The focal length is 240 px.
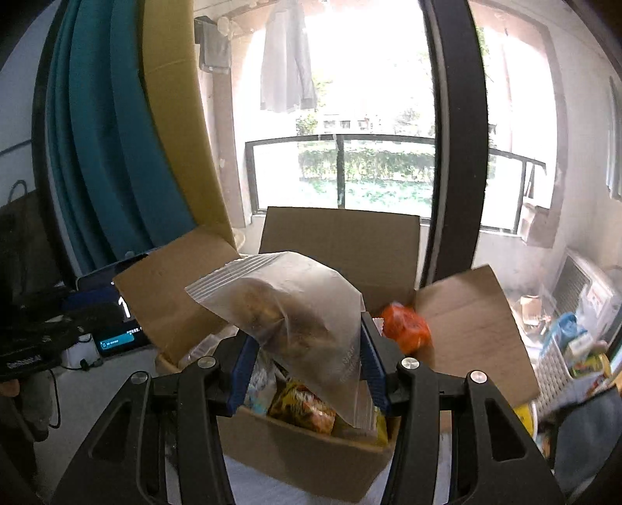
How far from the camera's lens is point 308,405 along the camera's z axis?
0.210 meters

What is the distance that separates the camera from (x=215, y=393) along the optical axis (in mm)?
65

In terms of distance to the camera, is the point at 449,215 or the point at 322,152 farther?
the point at 322,152

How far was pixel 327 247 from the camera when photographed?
372 mm

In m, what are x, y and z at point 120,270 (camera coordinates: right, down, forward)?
(-0.366, 0.031, 0.362)

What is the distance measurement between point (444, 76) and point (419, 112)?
4.911 feet

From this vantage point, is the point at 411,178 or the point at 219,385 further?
the point at 411,178

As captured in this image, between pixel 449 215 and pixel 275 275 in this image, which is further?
pixel 449 215

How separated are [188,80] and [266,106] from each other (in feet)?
3.225

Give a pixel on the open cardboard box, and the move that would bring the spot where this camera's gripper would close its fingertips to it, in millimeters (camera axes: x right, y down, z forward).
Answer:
[311,446], offset (1, 119, 19)

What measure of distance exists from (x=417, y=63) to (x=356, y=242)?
1763 millimetres

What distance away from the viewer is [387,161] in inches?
62.35

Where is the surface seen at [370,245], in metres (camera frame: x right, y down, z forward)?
(0.093, -0.013, 0.350)

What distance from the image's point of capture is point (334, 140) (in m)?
1.587

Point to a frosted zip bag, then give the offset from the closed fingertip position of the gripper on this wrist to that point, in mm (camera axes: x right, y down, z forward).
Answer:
(287, 311), offset (-9, -14, -34)

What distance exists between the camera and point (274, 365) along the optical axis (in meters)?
0.269

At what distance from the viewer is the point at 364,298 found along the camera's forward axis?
345mm

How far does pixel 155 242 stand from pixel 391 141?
1618 mm

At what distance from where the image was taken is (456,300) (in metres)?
0.236
